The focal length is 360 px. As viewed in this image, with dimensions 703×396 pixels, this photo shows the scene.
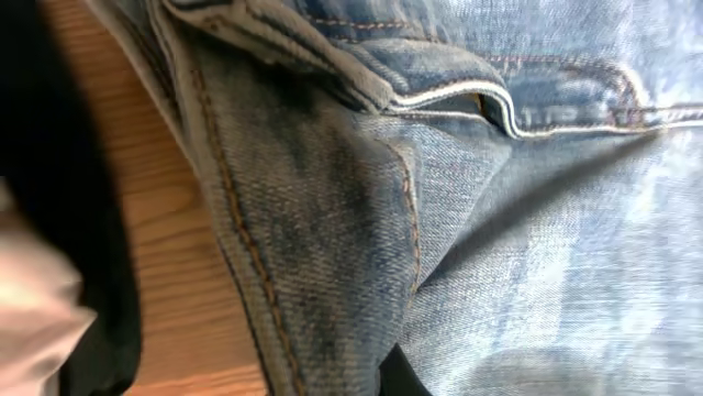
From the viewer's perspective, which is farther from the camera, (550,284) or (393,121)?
(550,284)

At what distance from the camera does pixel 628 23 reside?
0.556 ft

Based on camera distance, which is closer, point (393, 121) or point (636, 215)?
point (393, 121)

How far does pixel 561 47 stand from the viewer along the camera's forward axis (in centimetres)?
17.0

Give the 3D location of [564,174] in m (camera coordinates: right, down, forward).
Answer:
(0.118, -0.014, 0.198)

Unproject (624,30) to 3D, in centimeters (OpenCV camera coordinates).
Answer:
(13.1, -8.1, 17.0)

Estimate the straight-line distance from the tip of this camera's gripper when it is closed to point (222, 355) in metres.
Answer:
0.16

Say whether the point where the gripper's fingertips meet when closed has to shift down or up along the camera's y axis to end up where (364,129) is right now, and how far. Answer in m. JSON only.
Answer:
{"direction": "up", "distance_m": 0.066}

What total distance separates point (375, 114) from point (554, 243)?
13.2cm

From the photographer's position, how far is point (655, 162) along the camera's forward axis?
7.80 inches

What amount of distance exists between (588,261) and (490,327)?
72mm

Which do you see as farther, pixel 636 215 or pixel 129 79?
pixel 636 215

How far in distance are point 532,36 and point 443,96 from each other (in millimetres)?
50

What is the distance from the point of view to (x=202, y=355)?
0.22 metres

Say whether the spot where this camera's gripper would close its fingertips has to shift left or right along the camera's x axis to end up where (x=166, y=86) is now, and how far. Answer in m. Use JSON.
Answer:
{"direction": "left", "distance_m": 0.083}

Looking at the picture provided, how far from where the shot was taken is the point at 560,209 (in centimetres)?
20.3

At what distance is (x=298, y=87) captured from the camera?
15.6 cm

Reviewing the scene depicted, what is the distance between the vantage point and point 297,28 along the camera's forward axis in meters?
0.15

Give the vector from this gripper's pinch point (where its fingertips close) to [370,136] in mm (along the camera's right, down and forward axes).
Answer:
(9, -62, 68)

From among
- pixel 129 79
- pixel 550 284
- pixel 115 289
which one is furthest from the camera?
pixel 550 284

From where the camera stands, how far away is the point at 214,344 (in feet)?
0.71

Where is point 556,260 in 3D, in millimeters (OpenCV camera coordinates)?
(122, 36, 212)

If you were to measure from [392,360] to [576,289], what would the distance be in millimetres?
206

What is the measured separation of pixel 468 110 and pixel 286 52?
3.59 inches

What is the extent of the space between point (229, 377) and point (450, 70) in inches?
8.74

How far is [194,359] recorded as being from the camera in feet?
0.72

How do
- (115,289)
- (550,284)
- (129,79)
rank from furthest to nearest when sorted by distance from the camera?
(550,284) → (115,289) → (129,79)
